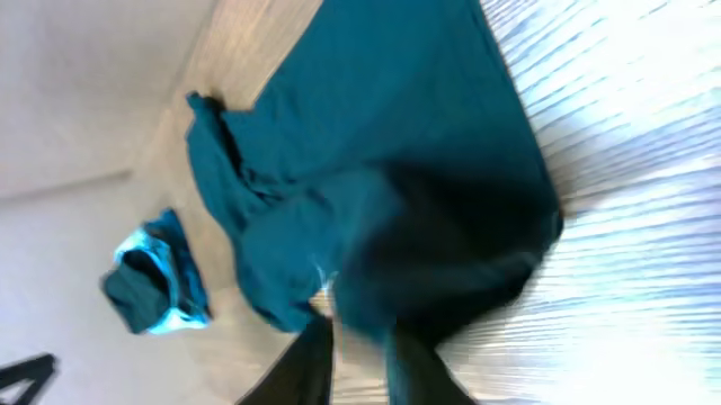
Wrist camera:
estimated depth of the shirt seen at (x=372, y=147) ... 14.0 inches.
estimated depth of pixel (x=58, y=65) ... 19.3 inches.
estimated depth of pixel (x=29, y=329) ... 33.3 inches.
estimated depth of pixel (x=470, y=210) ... 11.4 inches.
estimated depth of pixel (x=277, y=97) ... 17.3 inches.
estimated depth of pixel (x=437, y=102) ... 11.6 inches.
